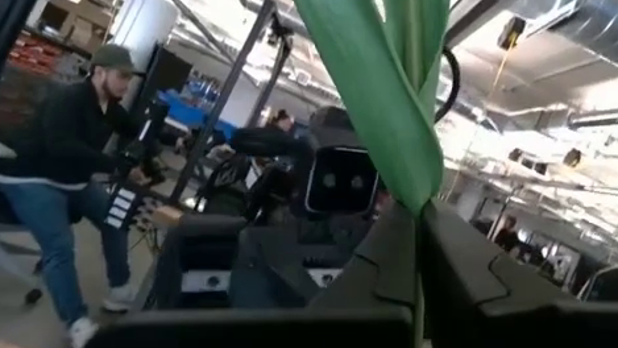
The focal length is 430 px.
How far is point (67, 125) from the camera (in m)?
2.079
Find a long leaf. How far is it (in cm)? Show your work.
Pixel: (334, 1)
Edge pixels: (327, 67), (386, 37)
Size in pixels = sqrt((386 - 327)^2 + (67 - 37)^2) = 66 px
True size ≈ 1.5 cm
Depth = focal length * true size / size in pixels = 430 * 1.5 / 66 = 9.8 cm
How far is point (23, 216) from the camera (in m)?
1.977
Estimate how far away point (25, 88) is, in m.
2.325
